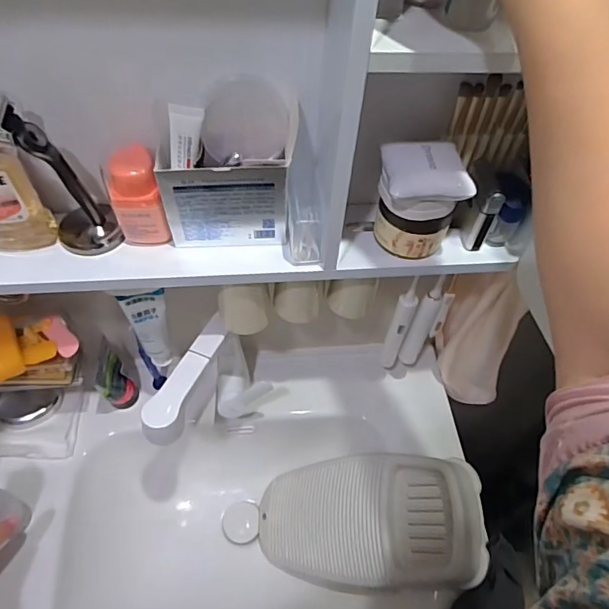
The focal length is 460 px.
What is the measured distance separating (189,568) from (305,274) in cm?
56.4

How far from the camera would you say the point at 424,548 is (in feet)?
1.97

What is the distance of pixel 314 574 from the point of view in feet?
2.20

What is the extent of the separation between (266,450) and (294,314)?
37.2cm

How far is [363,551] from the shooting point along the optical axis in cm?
63.8

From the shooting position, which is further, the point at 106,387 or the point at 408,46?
the point at 106,387

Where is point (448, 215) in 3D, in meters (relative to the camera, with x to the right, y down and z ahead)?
(0.143, -0.088, 0.463)

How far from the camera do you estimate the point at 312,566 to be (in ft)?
2.21

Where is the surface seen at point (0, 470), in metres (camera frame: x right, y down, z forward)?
(-0.446, 0.244, 0.673)

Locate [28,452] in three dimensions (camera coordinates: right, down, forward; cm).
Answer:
(-41.5, 22.3, 69.0)

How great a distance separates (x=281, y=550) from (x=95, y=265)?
1.693 ft

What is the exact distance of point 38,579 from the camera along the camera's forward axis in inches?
23.91

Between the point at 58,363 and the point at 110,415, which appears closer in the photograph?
the point at 58,363

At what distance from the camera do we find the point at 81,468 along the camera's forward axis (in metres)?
0.70

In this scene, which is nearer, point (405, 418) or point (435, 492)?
point (435, 492)

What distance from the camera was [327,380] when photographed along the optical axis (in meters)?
0.78

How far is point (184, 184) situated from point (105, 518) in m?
0.58

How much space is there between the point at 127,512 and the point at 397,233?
62.5 centimetres

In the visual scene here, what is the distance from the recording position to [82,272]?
495 mm

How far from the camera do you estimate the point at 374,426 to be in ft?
2.46

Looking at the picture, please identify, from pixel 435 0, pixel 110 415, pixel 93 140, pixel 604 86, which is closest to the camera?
pixel 604 86

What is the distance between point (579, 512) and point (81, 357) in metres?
0.63

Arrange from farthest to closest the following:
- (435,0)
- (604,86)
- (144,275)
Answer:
(144,275), (435,0), (604,86)
